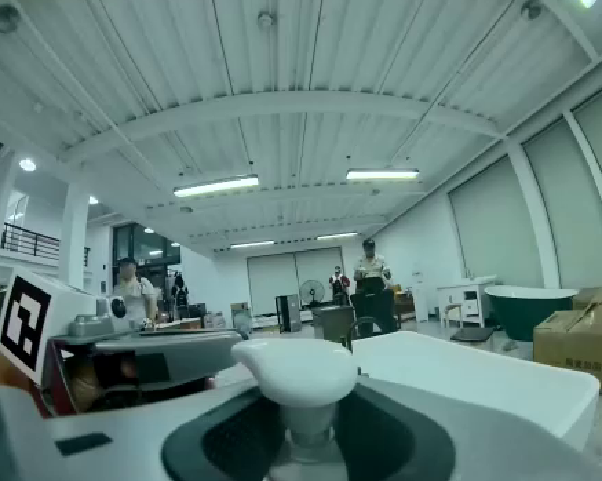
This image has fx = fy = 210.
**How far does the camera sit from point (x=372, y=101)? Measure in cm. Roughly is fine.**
I'd estimate 194 cm.

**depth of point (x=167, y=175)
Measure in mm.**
Looks like 2761 mm.

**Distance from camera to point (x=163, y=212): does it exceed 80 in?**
yep

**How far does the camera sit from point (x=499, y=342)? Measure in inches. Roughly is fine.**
Close to 70 in.

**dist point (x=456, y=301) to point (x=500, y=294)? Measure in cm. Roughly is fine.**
Straight line: 88 cm.

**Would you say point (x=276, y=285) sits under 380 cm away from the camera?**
nope

